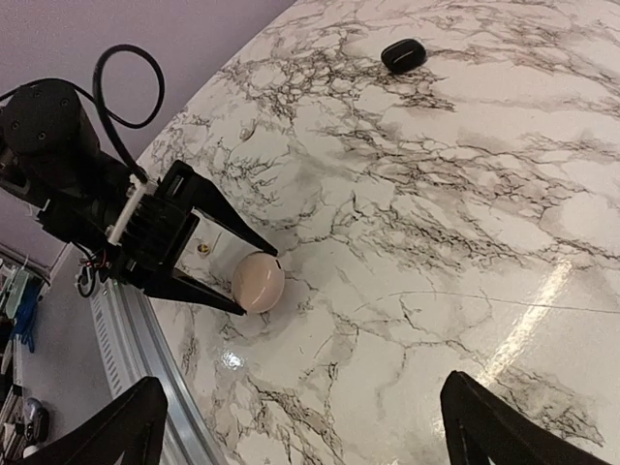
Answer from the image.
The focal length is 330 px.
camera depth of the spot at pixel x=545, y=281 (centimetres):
19
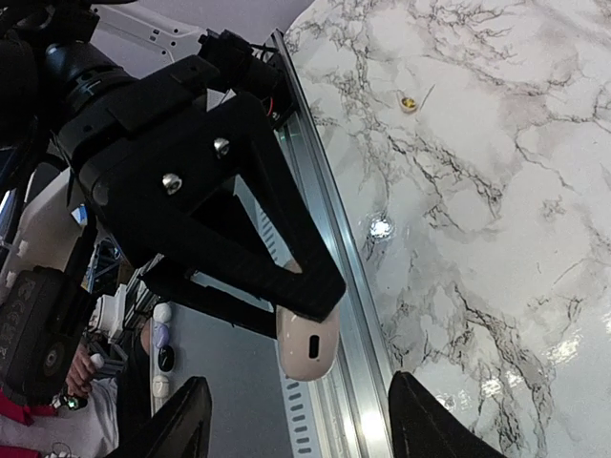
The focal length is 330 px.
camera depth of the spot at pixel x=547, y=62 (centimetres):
17
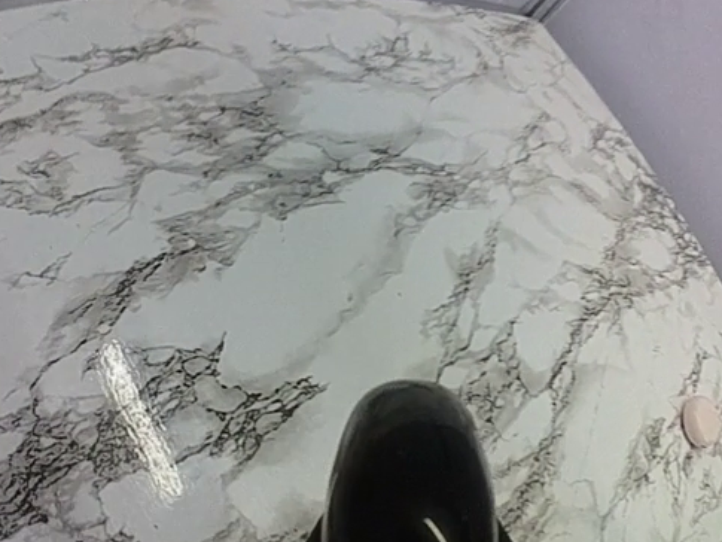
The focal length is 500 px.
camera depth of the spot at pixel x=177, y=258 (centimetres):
25
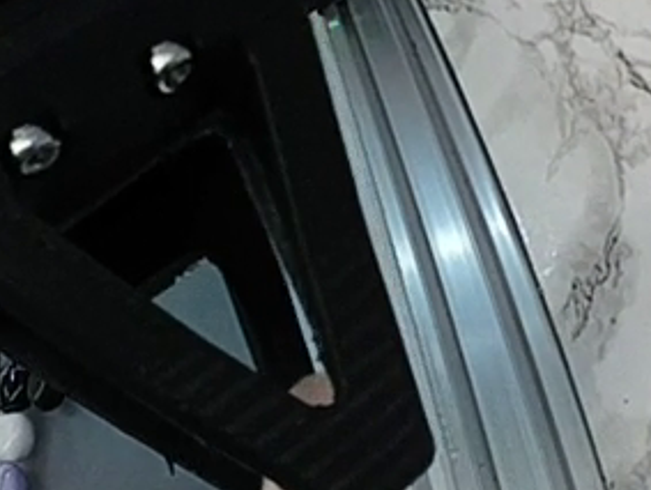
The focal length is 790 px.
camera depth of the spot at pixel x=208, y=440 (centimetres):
10
